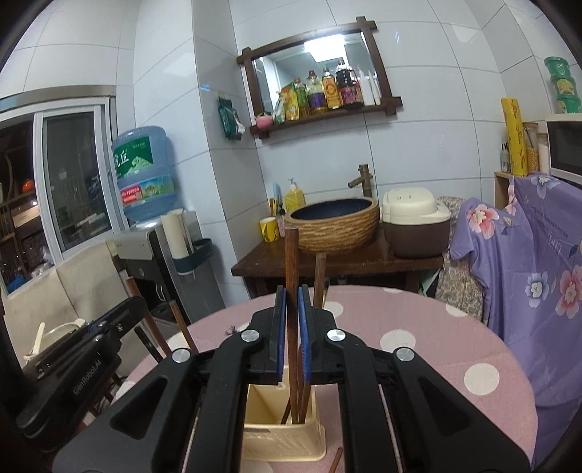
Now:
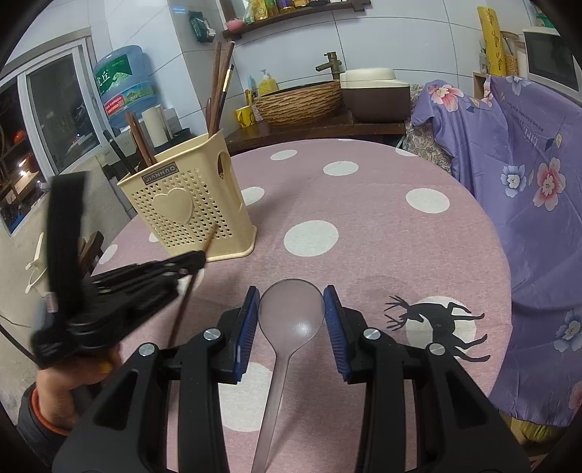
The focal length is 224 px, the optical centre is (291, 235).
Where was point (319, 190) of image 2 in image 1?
hidden
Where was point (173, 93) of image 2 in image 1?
[195, 194]
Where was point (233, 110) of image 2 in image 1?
[257, 221]
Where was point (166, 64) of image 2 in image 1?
[190, 159]
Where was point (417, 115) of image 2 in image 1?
[456, 248]
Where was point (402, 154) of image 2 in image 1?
[453, 313]
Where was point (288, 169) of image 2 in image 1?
hidden
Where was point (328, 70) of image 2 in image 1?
[359, 186]
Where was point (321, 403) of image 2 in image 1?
out of view
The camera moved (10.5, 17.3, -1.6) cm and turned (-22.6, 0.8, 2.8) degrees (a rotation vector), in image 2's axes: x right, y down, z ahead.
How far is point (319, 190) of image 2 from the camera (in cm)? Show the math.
Same point in image 1: hidden, so can't triangulate
Depth: about 37.3 cm
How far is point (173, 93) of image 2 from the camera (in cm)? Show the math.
Same point in image 1: (195, 194)
Lens distortion: too large to triangulate
Depth: about 77.6 cm
